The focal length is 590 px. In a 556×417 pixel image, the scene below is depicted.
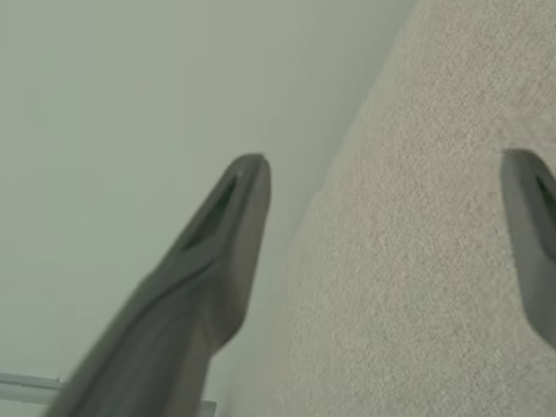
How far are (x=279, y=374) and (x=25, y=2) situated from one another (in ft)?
1.796

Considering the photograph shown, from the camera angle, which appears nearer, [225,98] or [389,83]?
[389,83]

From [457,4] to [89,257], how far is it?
0.809 metres

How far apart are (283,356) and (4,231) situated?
635 millimetres

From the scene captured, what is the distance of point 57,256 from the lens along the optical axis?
996mm

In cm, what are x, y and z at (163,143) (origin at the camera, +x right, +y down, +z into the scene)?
(-16.1, -9.5, 87.1)

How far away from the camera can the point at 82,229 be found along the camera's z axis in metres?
0.964

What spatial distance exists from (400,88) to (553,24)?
16.2 centimetres

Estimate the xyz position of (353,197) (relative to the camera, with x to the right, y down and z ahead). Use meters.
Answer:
(0.054, -0.008, 0.421)

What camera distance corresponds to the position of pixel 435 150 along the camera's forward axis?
1.007ft

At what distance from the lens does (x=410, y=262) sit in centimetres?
30.7

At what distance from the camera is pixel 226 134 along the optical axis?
863 millimetres

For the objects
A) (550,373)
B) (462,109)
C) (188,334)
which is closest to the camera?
(188,334)

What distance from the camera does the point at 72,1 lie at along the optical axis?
0.733 meters

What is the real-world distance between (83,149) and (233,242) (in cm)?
82.9

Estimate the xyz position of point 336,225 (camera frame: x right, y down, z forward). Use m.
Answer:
(0.044, 0.013, 0.437)

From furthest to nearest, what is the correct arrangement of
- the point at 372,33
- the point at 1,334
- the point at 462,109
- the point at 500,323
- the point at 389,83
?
1. the point at 1,334
2. the point at 372,33
3. the point at 389,83
4. the point at 462,109
5. the point at 500,323

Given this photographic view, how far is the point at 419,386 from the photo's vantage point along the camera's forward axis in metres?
0.275

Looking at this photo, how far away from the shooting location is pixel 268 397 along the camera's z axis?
0.506 meters

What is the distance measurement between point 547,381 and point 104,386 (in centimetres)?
17.3

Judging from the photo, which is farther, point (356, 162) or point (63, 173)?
point (63, 173)

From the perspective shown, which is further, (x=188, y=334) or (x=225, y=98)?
(x=225, y=98)

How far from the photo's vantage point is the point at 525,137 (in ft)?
0.762
